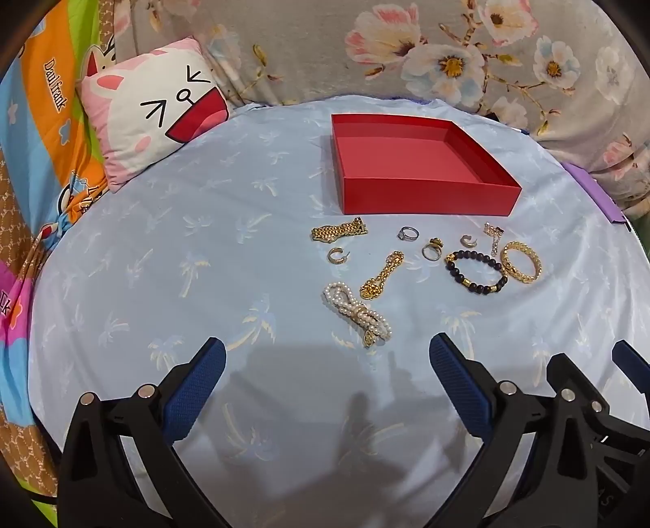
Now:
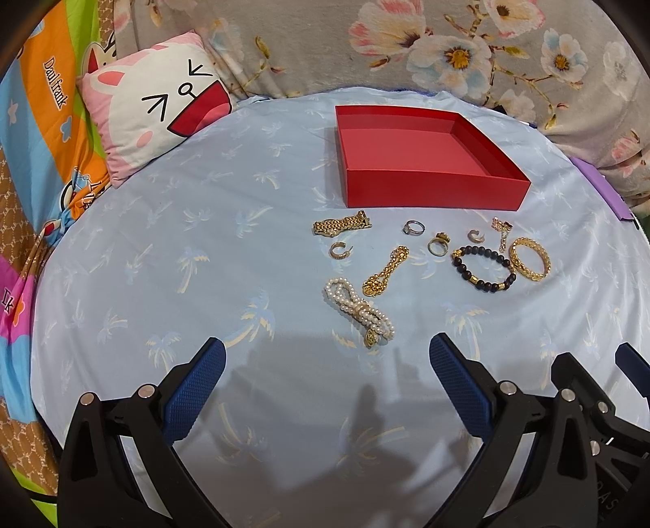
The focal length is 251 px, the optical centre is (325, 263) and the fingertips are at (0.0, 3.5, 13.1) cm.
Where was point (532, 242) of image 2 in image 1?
[523, 246]
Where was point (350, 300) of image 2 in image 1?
[348, 303]
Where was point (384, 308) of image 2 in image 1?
[381, 310]
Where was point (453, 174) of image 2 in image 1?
[446, 182]
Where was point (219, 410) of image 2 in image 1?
[221, 411]
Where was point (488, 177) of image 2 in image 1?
[481, 184]
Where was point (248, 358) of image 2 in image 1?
[247, 360]
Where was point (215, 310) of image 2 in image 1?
[217, 313]
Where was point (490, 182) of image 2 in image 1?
[483, 189]
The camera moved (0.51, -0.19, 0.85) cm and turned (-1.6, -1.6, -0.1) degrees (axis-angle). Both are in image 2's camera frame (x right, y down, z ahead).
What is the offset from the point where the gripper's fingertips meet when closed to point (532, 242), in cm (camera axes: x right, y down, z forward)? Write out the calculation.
In image 1: (523, 246)
Lens distortion: too large to triangulate
Depth: about 22.0 cm
Right of the camera: about 24.5 cm
Down from the camera: about -2.5 cm
Offset = (right, down, depth) - fingertips = (24.5, -2.5, 22.0) - (0.0, 3.5, 13.1) = (24.5, -6.0, 8.9) cm
Is that point where the fingertips would close? no
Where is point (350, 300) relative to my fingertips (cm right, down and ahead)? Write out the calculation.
In image 1: (348, 303)
Lens distortion: small
Without the rotation = (348, 303) rotated by (1.6, 1.6, 0.1) degrees = (355, 296)
Parallax in x = 355 - 350 = 5 px, too small to triangulate
Depth: about 19.7 cm
Right of the camera = (x - centre x) * depth / focal length = (350 - 325) * 19.7 / 251 = 2.0 cm
Down from the camera = (y - centre y) * depth / focal length = (300 - 263) * 19.7 / 251 = 2.9 cm
Offset = (right, down, depth) - fingertips = (2.0, 2.9, 19.7) - (0.0, 3.5, 13.1) = (2.0, -0.6, 6.6) cm
Is that point where the fingertips would close? no
